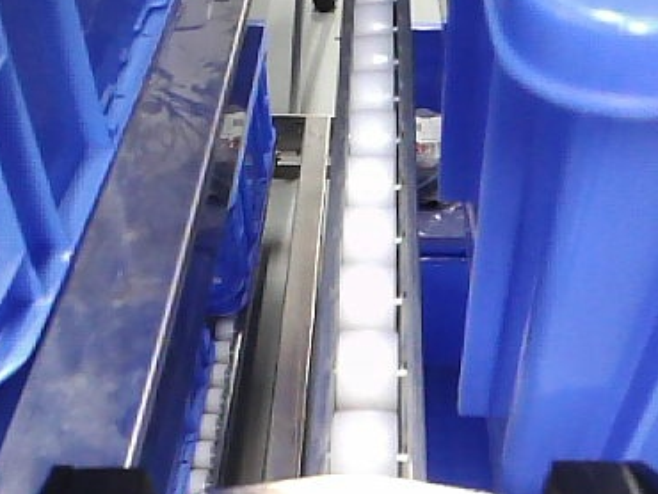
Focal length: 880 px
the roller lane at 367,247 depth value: 32.2 cm
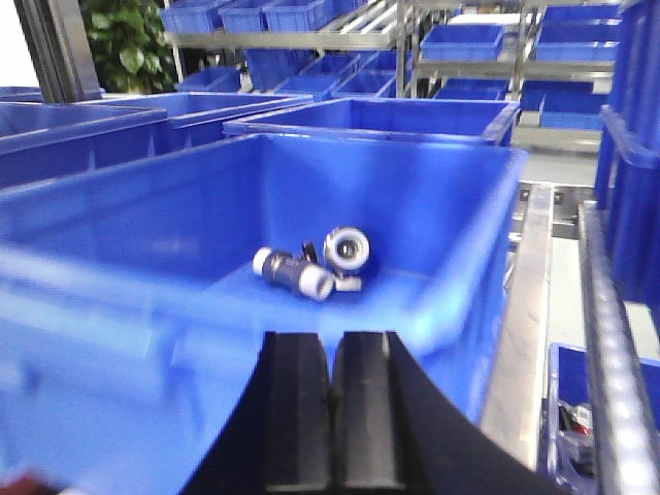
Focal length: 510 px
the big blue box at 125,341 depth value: 21.7 cm
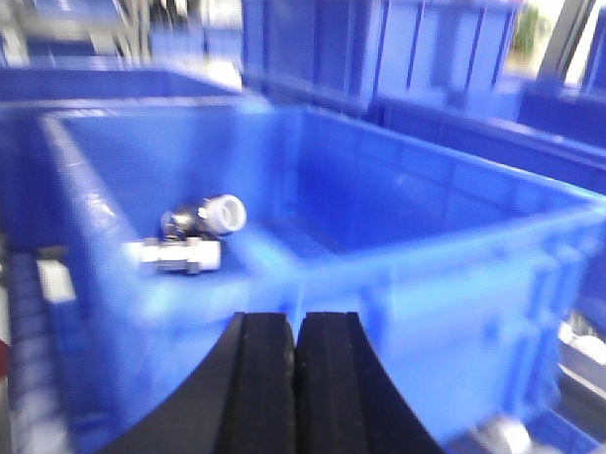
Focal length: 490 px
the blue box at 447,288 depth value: 26.7 cm
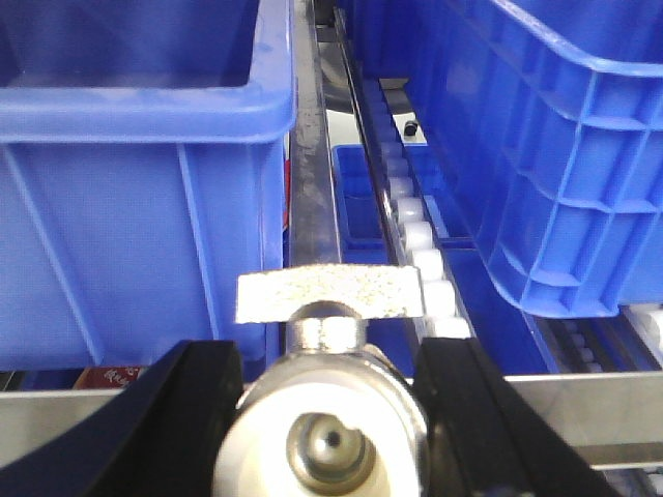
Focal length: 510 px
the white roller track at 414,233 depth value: 40.7 cm
